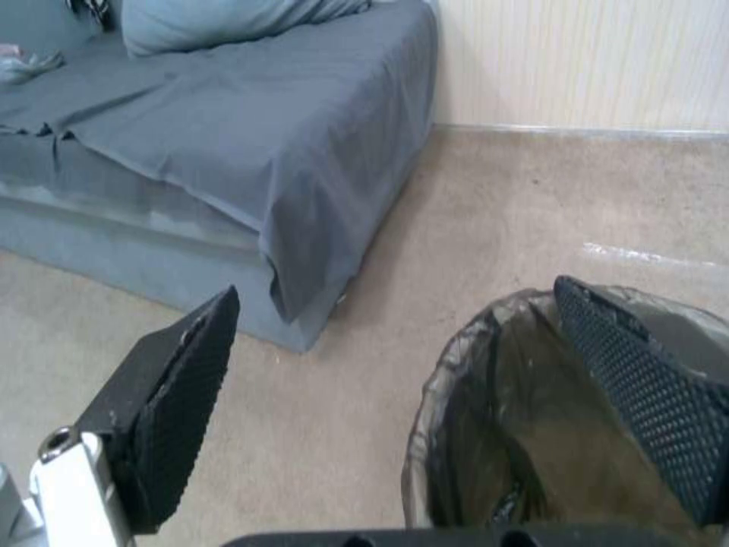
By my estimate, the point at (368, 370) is 24.4 inches from the camera.
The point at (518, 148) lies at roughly 39.1 inches from the camera.
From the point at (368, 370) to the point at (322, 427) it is 4.1 inches.
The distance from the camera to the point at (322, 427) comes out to 22.4 inches.
